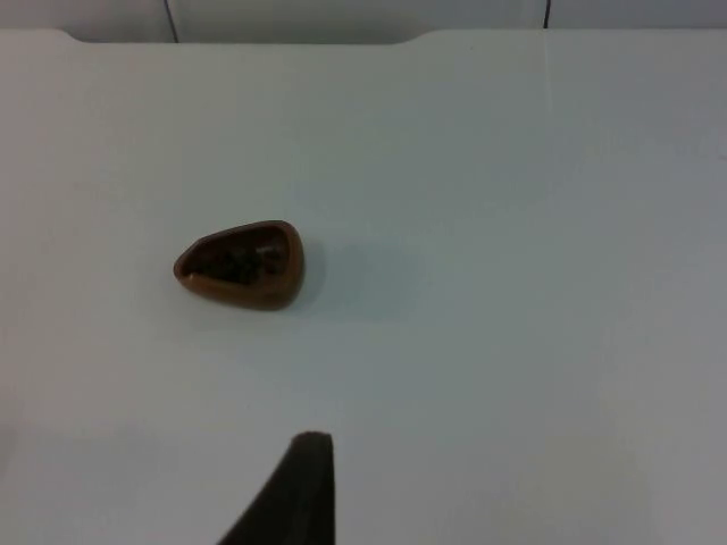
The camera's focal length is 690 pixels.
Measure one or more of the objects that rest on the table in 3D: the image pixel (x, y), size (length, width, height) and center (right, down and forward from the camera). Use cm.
1. brown wooden bowl: [259, 266], [9.1, 6.5, 2.8], [-8.9, -0.1, 50.4] cm

